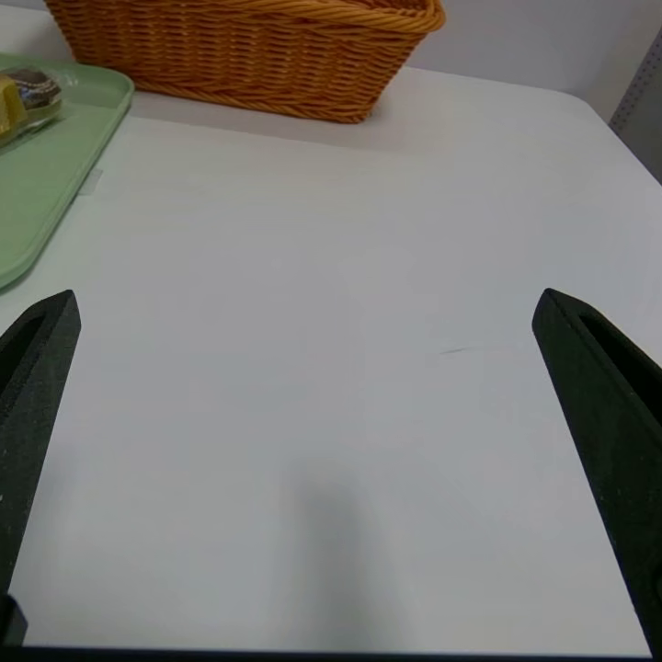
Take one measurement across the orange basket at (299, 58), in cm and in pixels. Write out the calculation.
Physical size ≈ 23.7 cm
Edges: (79, 61), (405, 61)
Size in the image = 405 − 79 = 326 px
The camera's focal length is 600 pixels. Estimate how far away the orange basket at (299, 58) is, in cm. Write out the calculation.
Distance from the camera = focal length × physical size ÷ size in the image = 600 × 23.7 ÷ 326 = 43.6 cm
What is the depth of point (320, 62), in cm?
40.9
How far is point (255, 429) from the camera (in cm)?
23.0
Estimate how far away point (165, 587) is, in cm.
18.2
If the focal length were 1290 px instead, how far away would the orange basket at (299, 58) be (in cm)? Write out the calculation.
Distance from the camera = focal length × physical size ÷ size in the image = 1290 × 23.7 ÷ 326 = 93.8 cm
